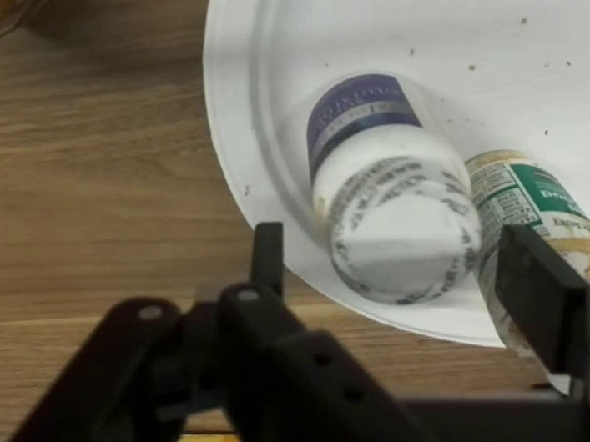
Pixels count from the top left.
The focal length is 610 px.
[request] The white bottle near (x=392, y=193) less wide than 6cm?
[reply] yes
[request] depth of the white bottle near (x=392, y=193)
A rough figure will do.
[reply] 16cm
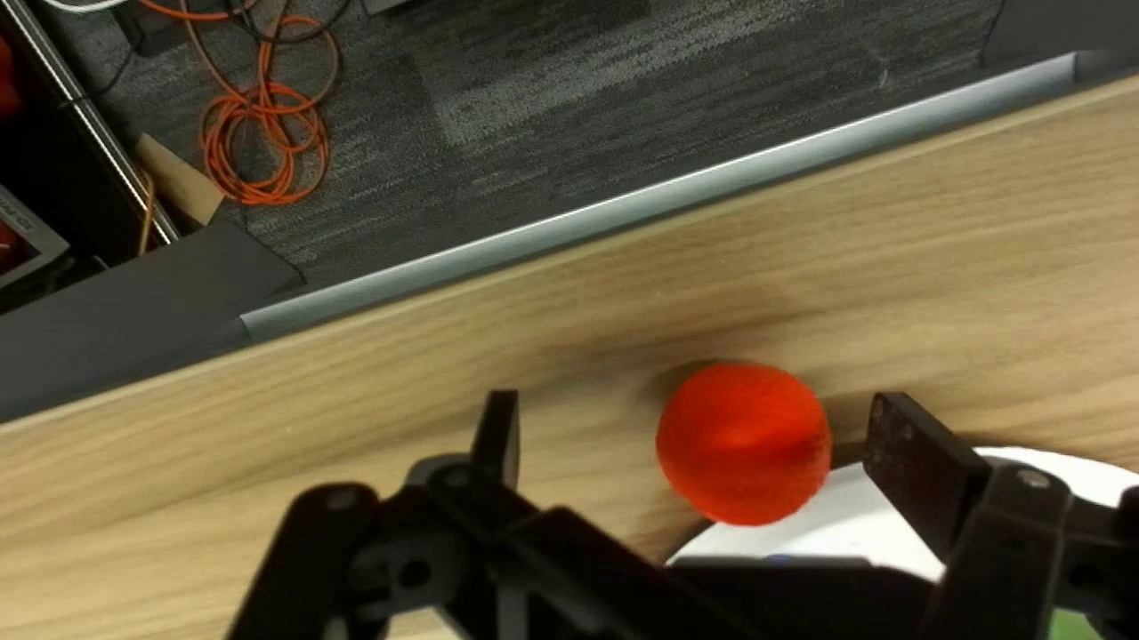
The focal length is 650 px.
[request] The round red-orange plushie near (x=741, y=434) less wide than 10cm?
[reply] yes
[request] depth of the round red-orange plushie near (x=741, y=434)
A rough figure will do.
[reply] 16cm
